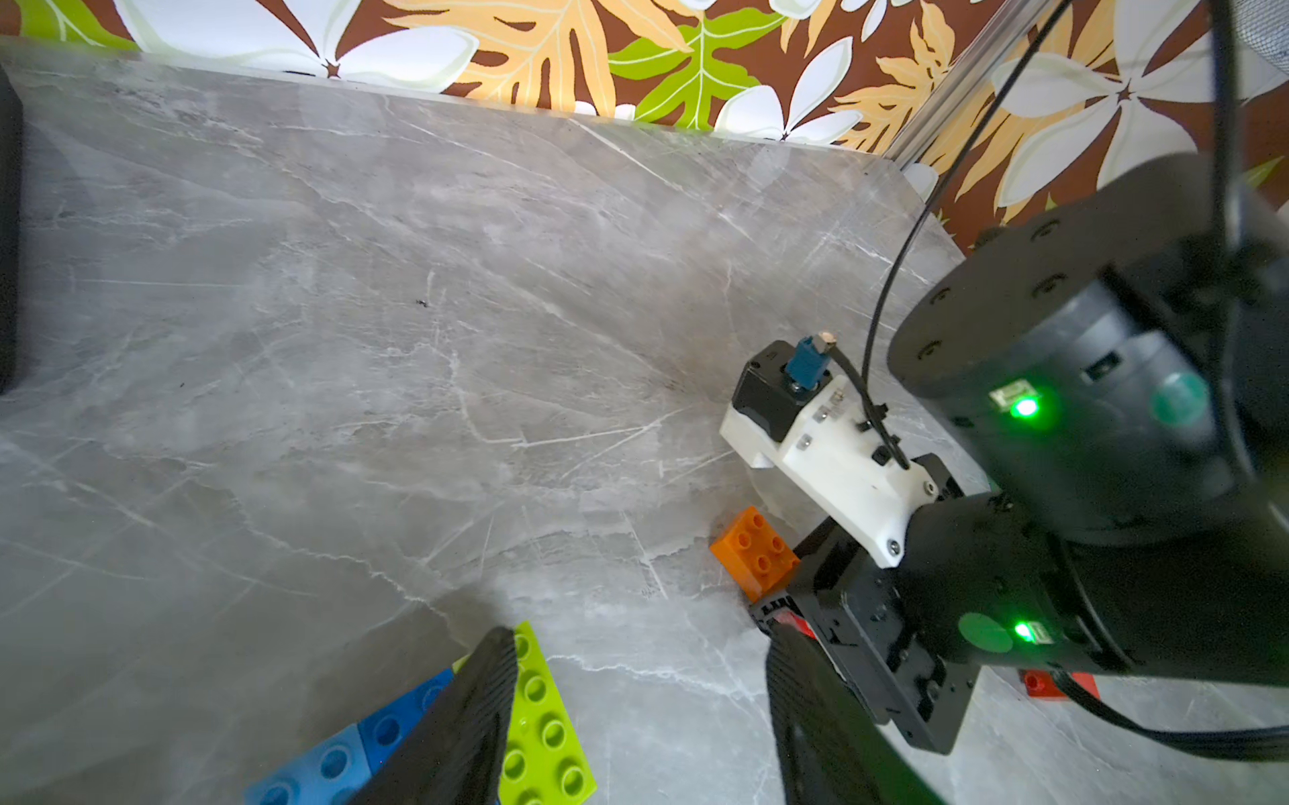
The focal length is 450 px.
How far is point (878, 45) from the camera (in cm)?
53.5
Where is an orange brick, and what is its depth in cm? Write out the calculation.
Pixel: (754, 551)
Opposite edges: (731, 575), (778, 536)
Apparent span = √((778 - 731)² + (575 - 536)²) = 61 px
Real span ≈ 3.5 cm
Distance from the camera = focal length × real span / apparent span = 450 × 3.5 / 61 = 25.8 cm
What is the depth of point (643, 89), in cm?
47.7
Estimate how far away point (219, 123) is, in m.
0.29
